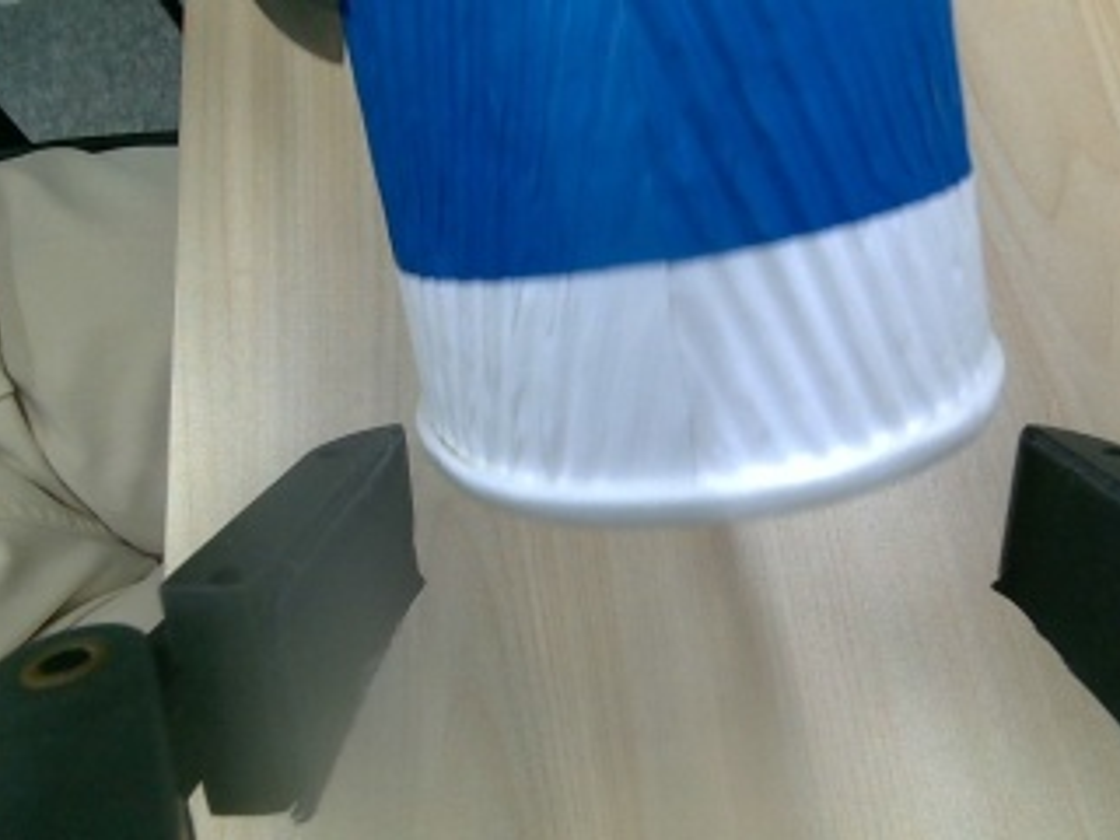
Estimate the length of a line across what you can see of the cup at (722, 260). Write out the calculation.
True span ≈ 6.0 cm
Edges: (397, 260), (981, 260)
Apparent span = 981 - 397 = 584 px
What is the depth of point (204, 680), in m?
0.06
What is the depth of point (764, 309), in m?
0.07
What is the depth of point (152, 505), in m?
0.31
